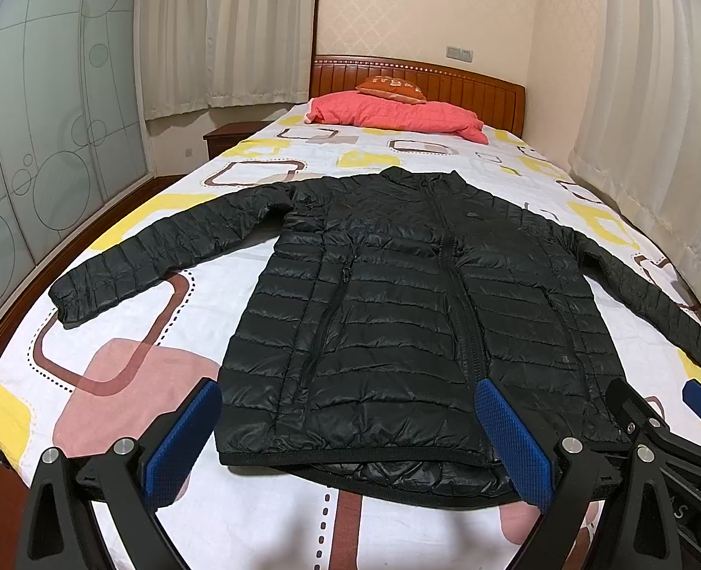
Which is nearer to us in this shot, point (294, 182) or point (258, 357)?
A. point (258, 357) B. point (294, 182)
A. point (258, 357)
Is it point (334, 97) or point (598, 312) that's farther from the camera?
A. point (334, 97) B. point (598, 312)
A. point (334, 97)
Quick one: depth of point (200, 100)?
A. 799 cm B. 168 cm C. 366 cm D. 1744 cm
B. 168 cm
